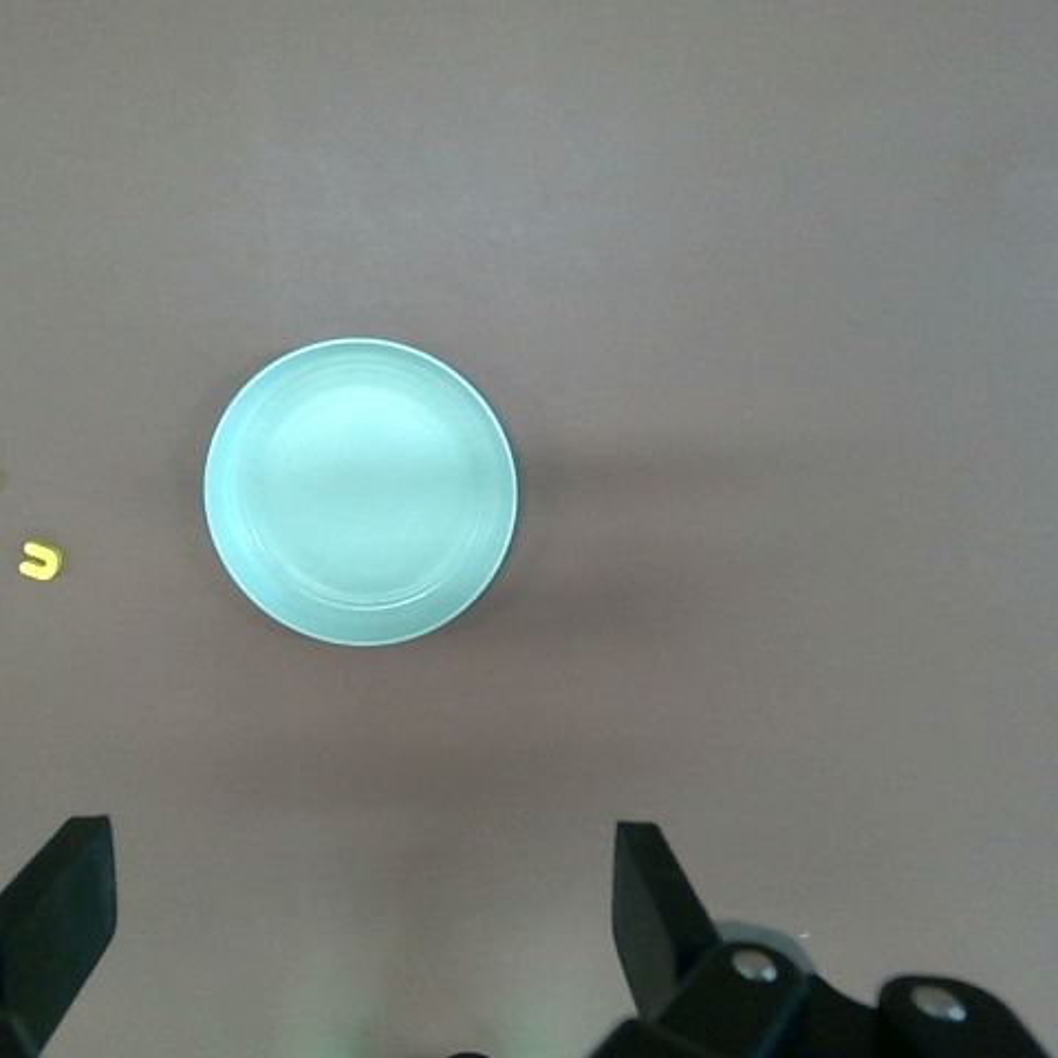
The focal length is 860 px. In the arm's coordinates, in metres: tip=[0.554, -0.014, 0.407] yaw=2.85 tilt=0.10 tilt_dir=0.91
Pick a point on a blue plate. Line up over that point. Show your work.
Blue plate: pixel (362, 472)
Going straight down, the gripper lands at: (428, 493)
Error right in the image ≈ -0.044 m
Error up in the image ≈ 0.014 m
Image right, in the arm's axes = (cos(yaw), sin(yaw)) = (cos(2.85), sin(2.85)) = (-0.958, 0.287)
Image up, in the arm's axes = (-sin(yaw), cos(yaw)) = (-0.287, -0.958)
Move = error right × image right + error up × image up = -0.044 × (-0.958, 0.287) + 0.014 × (-0.287, -0.958) = (0.038, -0.026) m
Target = tip + move = (0.554, -0.014) + (0.038, -0.026) = (0.592, -0.040) m
Distance to move = √(0.038² + (-0.026)²) = 0.046 m
Lined up before the move (within 0.02 m)? 0.046 ≥ 0.02, so no
